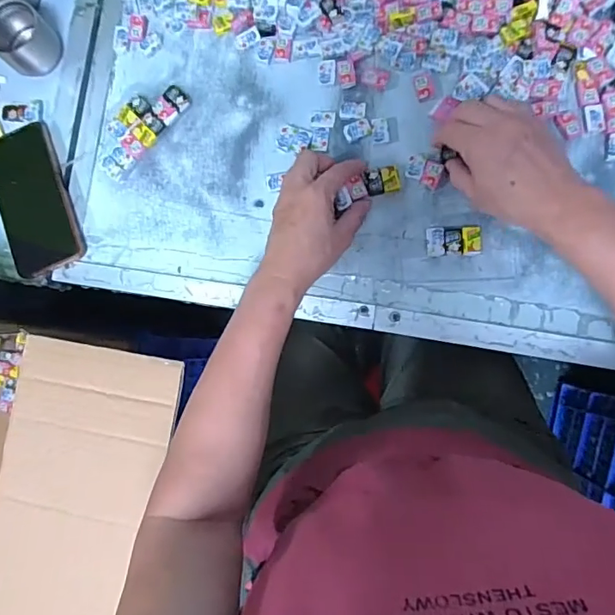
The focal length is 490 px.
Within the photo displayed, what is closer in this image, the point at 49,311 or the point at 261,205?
the point at 261,205

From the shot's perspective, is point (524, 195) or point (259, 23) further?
point (259, 23)

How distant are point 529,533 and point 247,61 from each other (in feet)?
1.663

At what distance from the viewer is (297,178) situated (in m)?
0.468

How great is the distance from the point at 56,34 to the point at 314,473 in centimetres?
55.6

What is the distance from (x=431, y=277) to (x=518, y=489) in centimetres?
22.4

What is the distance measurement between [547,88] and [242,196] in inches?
12.60

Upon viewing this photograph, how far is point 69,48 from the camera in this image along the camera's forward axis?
558mm

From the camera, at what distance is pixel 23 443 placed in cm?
48.7

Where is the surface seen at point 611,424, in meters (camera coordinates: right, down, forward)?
(0.528, 0.203, 0.863)

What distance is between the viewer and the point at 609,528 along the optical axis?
0.284 metres

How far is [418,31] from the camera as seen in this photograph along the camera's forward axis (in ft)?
1.641

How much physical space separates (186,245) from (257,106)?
16.9 cm

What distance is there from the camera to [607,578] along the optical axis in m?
0.240

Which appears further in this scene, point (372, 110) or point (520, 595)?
point (372, 110)

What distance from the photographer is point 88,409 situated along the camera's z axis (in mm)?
484

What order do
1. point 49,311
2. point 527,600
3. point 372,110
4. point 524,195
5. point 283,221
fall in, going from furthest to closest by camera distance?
1. point 49,311
2. point 372,110
3. point 283,221
4. point 524,195
5. point 527,600

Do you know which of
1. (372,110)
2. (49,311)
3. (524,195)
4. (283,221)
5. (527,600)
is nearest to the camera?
(527,600)

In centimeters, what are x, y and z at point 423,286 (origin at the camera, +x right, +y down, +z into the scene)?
(11.7, -2.1, 49.5)

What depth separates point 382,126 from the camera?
0.505m

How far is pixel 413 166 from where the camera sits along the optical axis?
49.7 cm

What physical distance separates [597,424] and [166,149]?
0.863 meters

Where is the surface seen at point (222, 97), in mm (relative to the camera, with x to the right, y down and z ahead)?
(-93, -231, 537)
